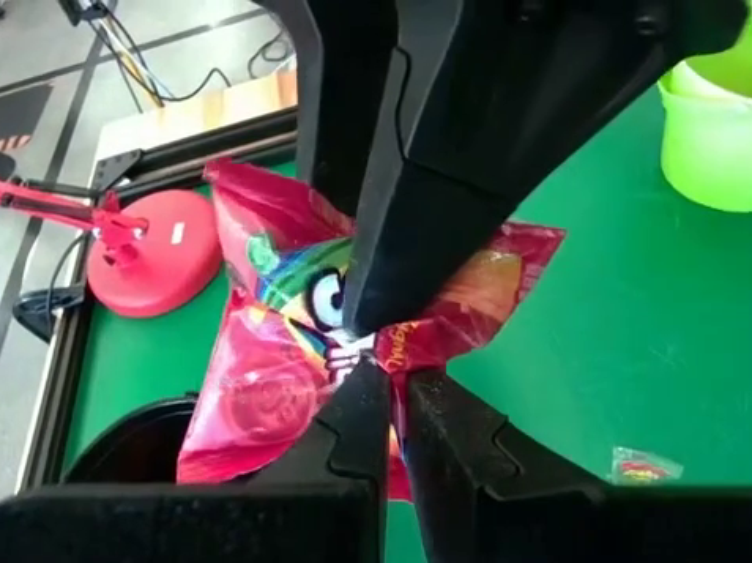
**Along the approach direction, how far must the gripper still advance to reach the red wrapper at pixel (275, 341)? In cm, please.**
1.0 cm

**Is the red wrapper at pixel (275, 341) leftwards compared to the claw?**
yes

